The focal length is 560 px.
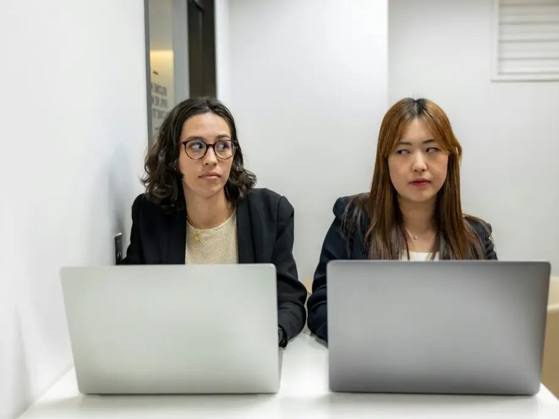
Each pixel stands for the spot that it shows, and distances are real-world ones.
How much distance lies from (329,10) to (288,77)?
415 millimetres

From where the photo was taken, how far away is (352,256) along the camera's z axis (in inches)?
63.3

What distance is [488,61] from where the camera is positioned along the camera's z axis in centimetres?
335

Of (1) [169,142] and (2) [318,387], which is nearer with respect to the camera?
(2) [318,387]

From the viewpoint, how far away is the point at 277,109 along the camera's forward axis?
3.11 m

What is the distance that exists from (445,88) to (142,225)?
7.93 ft

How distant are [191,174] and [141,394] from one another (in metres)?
0.60

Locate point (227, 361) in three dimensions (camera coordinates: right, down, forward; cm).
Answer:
(-9, 27, 101)

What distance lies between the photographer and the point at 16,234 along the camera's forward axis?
1037mm

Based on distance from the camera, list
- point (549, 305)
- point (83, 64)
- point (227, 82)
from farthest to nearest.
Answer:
1. point (227, 82)
2. point (549, 305)
3. point (83, 64)

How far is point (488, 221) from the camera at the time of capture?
3.45 metres

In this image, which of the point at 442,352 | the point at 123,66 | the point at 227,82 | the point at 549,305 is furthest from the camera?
the point at 227,82

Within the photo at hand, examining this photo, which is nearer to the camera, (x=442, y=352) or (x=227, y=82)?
(x=442, y=352)

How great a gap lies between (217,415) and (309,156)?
225 cm

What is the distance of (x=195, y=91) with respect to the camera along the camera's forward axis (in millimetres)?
2729

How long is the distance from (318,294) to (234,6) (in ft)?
7.06

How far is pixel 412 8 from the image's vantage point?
332 centimetres

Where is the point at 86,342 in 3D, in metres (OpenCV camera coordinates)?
(-0.35, 0.24, 1.00)

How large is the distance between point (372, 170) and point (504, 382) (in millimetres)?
2138

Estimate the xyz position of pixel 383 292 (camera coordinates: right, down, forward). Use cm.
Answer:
(18, 14, 97)

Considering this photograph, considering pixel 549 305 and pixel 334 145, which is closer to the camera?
pixel 549 305

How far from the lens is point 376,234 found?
1.59 metres

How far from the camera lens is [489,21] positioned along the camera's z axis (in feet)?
10.8
